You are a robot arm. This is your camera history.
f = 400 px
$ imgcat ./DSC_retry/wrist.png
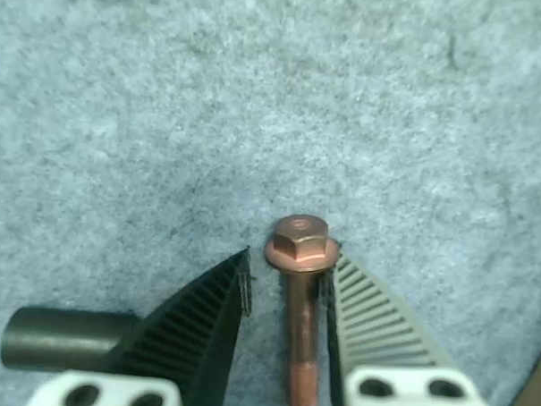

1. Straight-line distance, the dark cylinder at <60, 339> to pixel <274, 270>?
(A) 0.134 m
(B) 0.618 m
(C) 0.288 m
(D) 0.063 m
(D) 0.063 m
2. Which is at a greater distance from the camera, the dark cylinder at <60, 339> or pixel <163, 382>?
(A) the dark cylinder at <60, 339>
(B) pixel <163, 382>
(A) the dark cylinder at <60, 339>
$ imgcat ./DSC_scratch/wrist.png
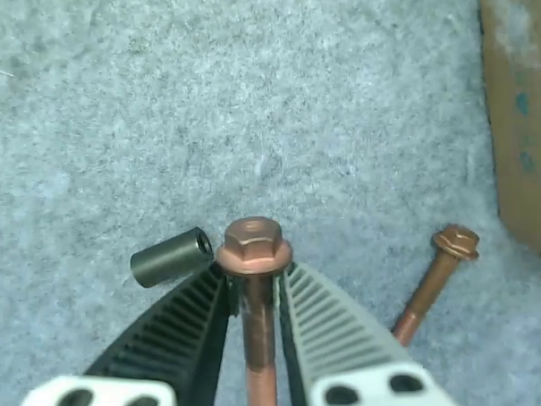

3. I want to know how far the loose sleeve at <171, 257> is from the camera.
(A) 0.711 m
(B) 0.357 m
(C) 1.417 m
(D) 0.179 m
(D) 0.179 m
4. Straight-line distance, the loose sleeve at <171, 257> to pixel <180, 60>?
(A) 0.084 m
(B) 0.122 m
(A) 0.084 m
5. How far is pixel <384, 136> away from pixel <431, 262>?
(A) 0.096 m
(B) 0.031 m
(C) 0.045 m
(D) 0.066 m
(D) 0.066 m
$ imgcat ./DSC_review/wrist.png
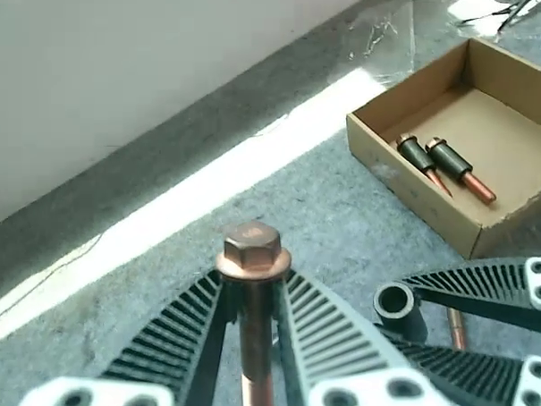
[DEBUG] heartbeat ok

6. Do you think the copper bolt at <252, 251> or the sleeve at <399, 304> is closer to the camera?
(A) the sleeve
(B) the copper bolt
(B) the copper bolt
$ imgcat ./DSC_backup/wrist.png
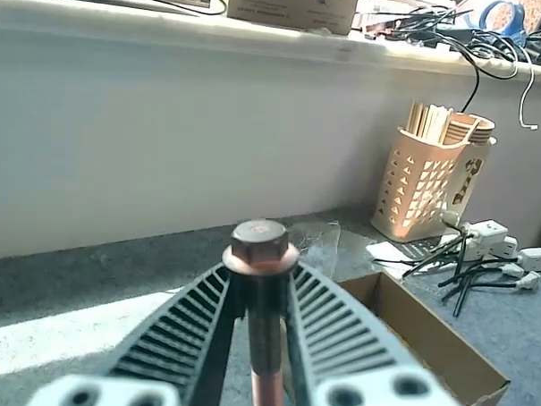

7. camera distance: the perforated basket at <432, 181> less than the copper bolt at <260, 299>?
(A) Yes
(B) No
(B) No
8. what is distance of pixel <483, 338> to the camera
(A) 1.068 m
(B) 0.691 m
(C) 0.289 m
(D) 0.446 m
(D) 0.446 m
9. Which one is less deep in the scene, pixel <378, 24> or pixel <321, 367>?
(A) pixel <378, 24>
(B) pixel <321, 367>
(B) pixel <321, 367>
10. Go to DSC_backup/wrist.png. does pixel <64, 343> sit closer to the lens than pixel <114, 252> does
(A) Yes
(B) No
(A) Yes
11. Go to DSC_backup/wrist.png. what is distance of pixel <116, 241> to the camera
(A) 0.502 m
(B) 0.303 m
(A) 0.502 m
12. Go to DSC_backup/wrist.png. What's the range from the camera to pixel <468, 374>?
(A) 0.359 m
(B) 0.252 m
(A) 0.359 m
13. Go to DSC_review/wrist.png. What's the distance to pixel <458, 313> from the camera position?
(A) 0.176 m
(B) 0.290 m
(B) 0.290 m
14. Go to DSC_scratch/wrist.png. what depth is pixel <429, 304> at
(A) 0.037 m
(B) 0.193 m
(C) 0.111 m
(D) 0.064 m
(B) 0.193 m
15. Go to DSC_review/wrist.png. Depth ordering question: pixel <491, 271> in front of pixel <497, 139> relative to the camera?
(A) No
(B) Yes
(B) Yes
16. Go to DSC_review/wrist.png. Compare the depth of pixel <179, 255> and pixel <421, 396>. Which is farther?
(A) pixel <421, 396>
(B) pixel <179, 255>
(B) pixel <179, 255>
